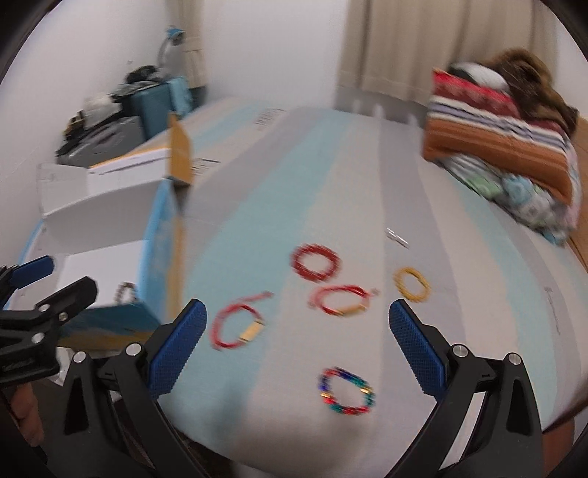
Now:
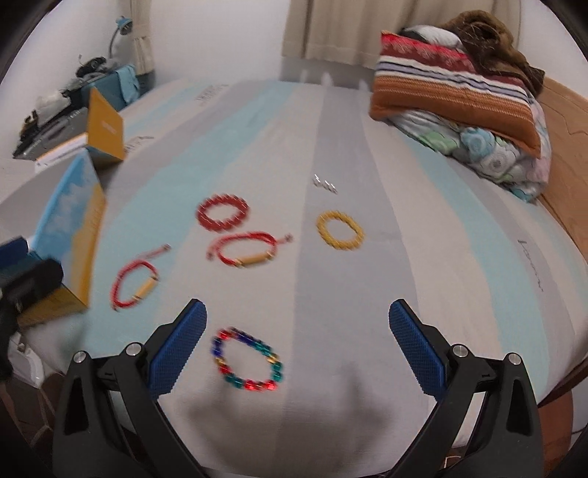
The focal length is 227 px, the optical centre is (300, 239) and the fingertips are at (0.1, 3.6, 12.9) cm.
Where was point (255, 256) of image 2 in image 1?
[351, 307]
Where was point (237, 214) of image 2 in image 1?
[331, 266]
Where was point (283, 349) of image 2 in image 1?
[374, 382]
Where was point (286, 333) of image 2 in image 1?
[377, 370]
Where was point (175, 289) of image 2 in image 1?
[283, 334]
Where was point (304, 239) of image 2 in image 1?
[387, 292]
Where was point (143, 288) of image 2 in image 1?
[248, 331]
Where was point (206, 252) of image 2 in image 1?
[307, 301]
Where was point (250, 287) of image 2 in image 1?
[348, 333]
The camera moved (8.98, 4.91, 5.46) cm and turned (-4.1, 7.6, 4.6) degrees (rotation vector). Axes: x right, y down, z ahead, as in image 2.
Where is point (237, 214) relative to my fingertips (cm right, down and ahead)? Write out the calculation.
In image 1: (331, 266)
Lens distortion: small
Corrected for the turn = (331, 266) rotated by (4.1, -7.6, -4.6) degrees = (302, 248)
Disparity in x = 302 − 237 = 65 px
Pixels from centre = 302 − 300 = 2 px
Depth = (focal length × move right − pixels from centre × move ahead) ÷ disparity = (227 × 8.98 − 2 × 5.46) ÷ 65 = (2038.46 − 10.92) ÷ 65 = 2027.54 ÷ 65 = 31.2 cm
Right of the camera ≈ -8.8 cm
Down from the camera ≈ -3.5 cm
From the fingertips = (right, down, depth) − fingertips = (-8.8, -3.5, 31.2) − (0.1, 3.6, 12.9) = (-8.9, -7.1, 18.3) cm
Between the fingers? no
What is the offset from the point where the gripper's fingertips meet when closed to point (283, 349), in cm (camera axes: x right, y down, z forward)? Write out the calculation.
In image 1: (374, 382)
Lens distortion: too large to triangulate
Estimated depth ≈ 19.7 cm
Right of the camera ≈ -1.6 cm
Down from the camera ≈ 10.4 cm
From the fingertips = (right, down, depth) − fingertips = (-1.6, 10.4, 19.7) − (0.1, 3.6, 12.9) = (-1.7, 6.8, 6.8) cm
Between the fingers? no
